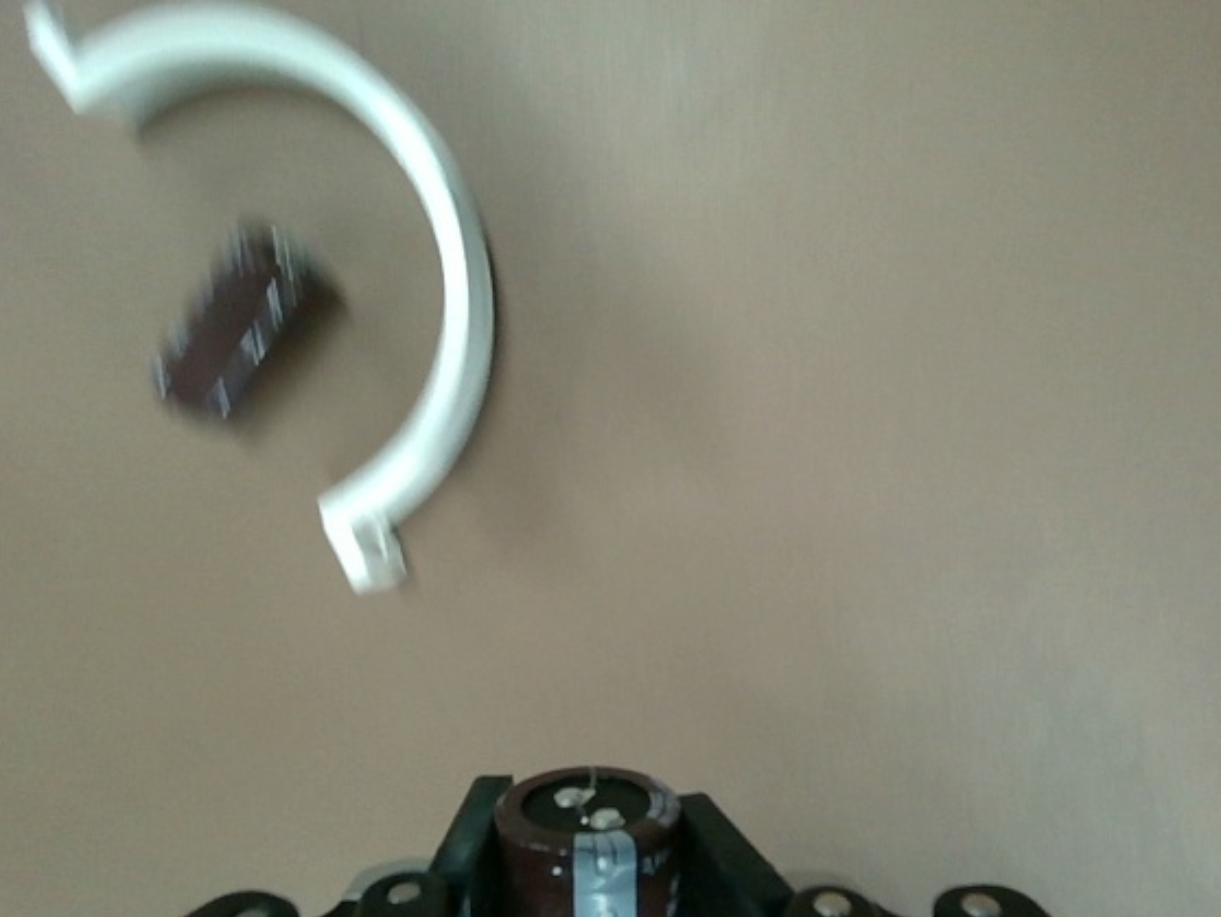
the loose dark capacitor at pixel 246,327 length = 6.5cm.
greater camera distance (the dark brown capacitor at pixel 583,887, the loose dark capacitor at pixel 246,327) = The loose dark capacitor.
